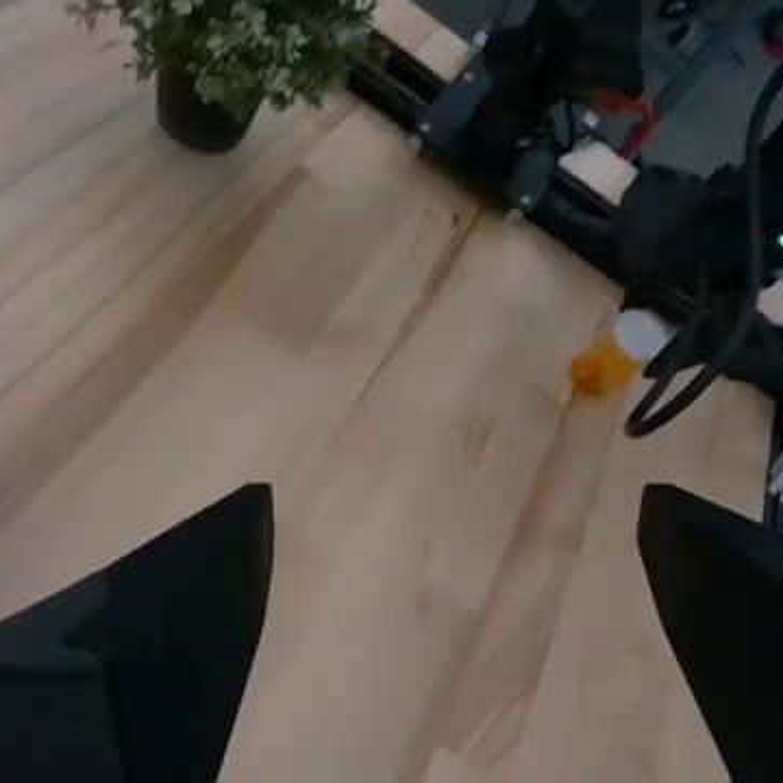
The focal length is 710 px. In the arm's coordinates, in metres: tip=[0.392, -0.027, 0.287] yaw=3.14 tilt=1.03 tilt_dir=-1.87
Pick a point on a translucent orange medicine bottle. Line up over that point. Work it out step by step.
Translucent orange medicine bottle: at (618, 357)
Where the gripper would land: (155, 761)
Offset right in the image ≈ 0.268 m
Offset up in the image ≈ 0.273 m
Image right, in the arm's axes = (cos(yaw), sin(yaw)) = (cos(3.14), sin(3.14)) = (-1.000, 0.002)
Image up, in the arm's axes = (-sin(yaw), cos(yaw)) = (-0.002, -1.000)
Move = offset right × image right + offset up × image up = 0.268 × (-1.000, 0.002) + 0.273 × (-0.002, -1.000) = (-0.269, -0.272) m
Target = tip + move = (0.392, -0.027) + (-0.269, -0.272) = (0.123, -0.299) m
Length of the move = √((-0.269)² + (-0.272)²) = 0.383 m
Lined up to begin with (within 0.02 m)? 0.383 ≥ 0.02, so no
